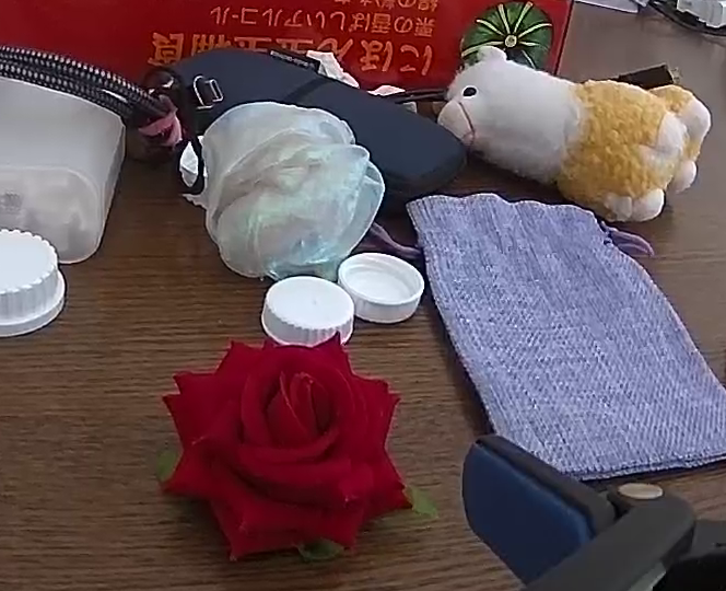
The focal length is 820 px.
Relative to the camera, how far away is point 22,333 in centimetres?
23.2

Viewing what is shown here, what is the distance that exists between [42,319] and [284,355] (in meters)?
0.09

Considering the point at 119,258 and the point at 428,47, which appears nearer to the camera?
the point at 119,258

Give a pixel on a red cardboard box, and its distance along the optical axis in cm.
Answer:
(267, 25), 39.1 cm

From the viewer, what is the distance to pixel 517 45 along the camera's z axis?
43.8 cm

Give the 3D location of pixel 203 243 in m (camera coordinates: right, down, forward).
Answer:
(-0.057, -0.019, 0.291)

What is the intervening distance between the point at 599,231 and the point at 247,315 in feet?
0.51

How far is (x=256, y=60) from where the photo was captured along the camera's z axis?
0.36 metres

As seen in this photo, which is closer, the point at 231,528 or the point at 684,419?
the point at 231,528

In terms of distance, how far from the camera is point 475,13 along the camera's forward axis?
0.42 m

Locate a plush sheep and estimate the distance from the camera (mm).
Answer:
[584,146], 339 mm

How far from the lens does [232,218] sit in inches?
10.22

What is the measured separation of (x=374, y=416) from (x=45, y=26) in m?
0.28

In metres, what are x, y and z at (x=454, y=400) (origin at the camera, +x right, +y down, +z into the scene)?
(0.028, 0.031, 0.245)

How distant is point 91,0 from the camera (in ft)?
1.17

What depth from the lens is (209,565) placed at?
7.17 inches

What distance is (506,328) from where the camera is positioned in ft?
0.90

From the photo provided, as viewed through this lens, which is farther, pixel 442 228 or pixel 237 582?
pixel 442 228

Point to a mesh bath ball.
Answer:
(289,189)

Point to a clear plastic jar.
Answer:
(26,173)

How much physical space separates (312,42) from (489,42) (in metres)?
0.10

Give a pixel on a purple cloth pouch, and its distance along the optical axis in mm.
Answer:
(568, 321), 285 mm
